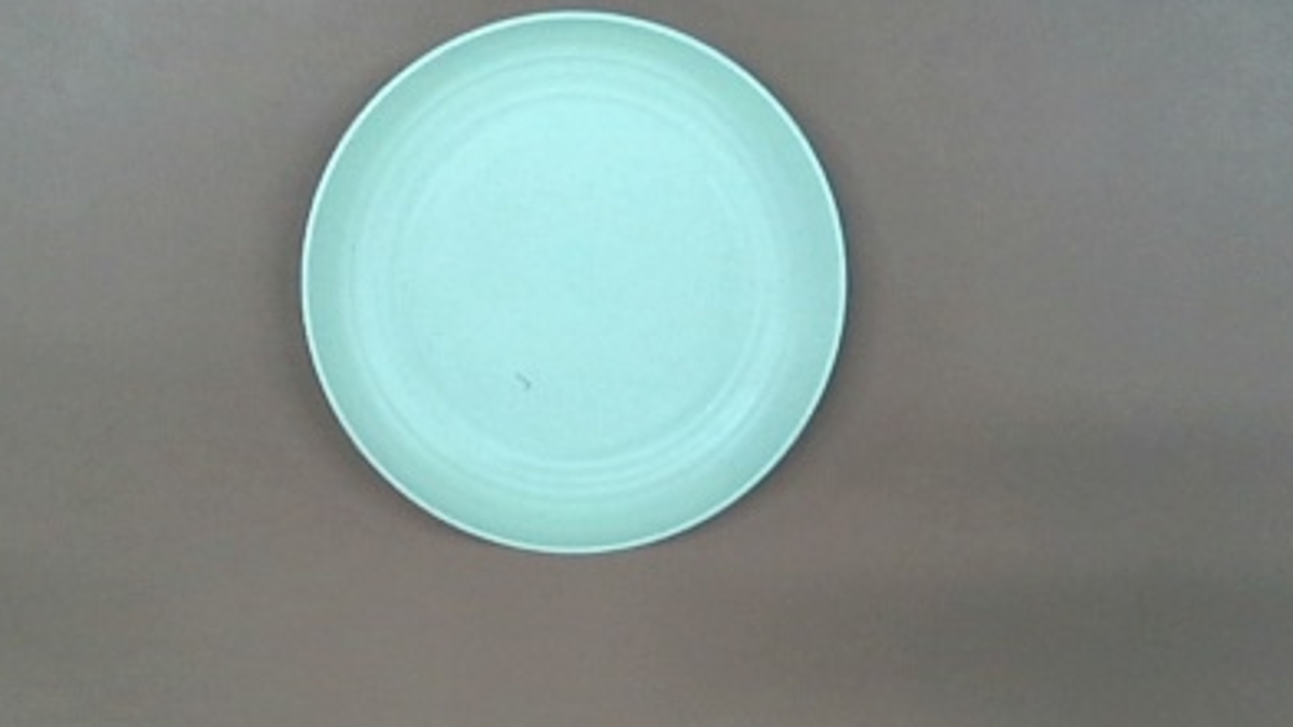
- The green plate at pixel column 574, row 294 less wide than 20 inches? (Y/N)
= Y.
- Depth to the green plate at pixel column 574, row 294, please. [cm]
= 55.0
